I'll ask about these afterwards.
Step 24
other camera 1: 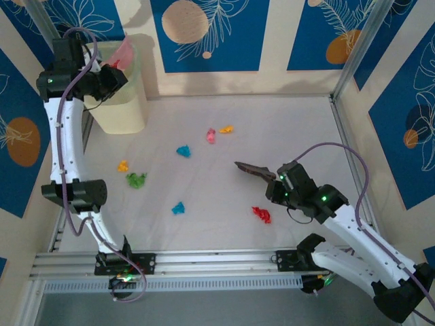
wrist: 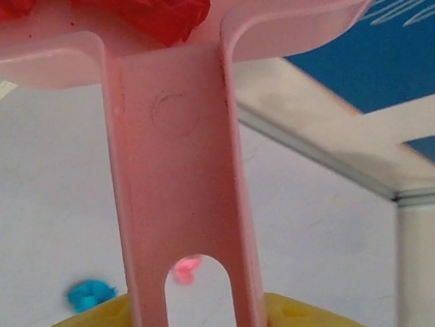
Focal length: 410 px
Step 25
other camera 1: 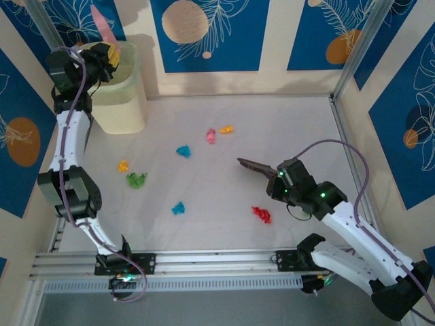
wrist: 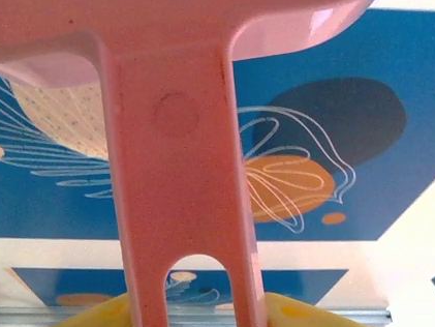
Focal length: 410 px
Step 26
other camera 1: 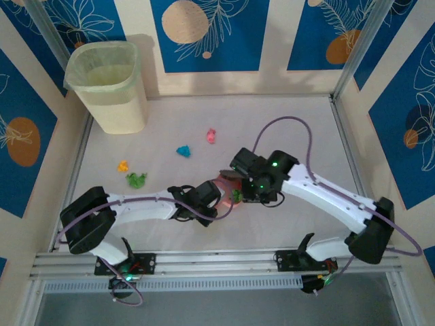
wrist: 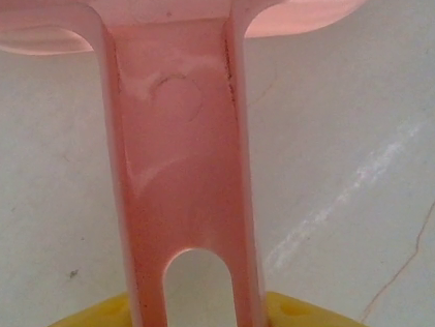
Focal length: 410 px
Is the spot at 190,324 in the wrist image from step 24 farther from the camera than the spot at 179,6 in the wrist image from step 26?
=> Yes
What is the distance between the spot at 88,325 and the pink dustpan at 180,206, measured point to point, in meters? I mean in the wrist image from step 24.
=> 0.028
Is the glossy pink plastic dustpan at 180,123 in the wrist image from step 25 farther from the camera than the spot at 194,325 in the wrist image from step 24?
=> No
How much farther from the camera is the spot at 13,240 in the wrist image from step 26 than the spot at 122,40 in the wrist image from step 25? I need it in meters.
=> 0.026
